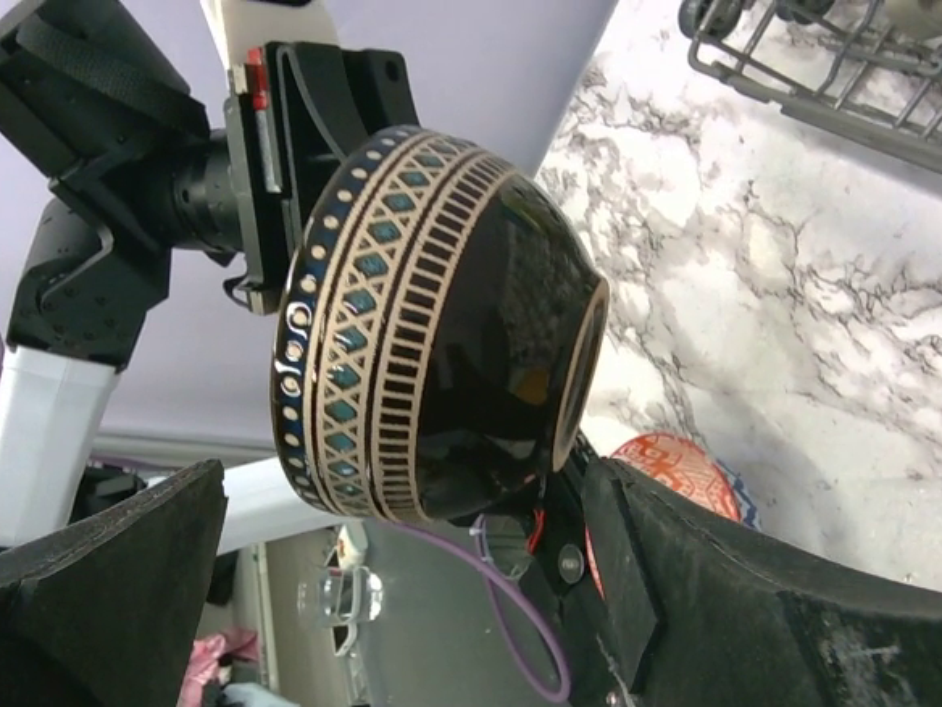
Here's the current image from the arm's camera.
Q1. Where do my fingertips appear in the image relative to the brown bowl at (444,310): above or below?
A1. below

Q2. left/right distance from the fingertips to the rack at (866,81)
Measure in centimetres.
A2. right by 24.3

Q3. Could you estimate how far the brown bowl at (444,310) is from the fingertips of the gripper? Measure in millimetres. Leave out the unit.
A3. 40

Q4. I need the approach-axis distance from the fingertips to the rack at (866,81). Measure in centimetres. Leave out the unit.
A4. 26.5

